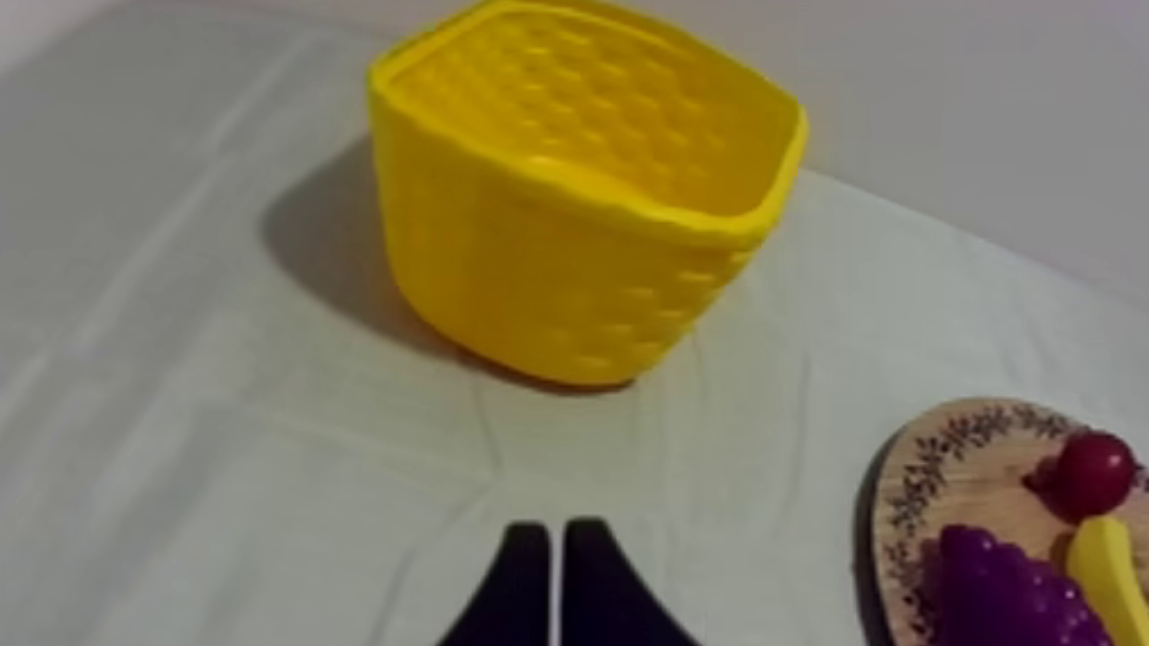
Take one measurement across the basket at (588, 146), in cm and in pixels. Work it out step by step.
Physical size ≈ 17.2 cm
Edge pixels: (371, 113), (748, 258)
Size in the image = sqrt((748 - 371)^2 + (258 - 113)^2) = 404 px
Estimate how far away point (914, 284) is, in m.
0.60
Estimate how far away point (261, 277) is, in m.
0.42
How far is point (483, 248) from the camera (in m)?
0.36
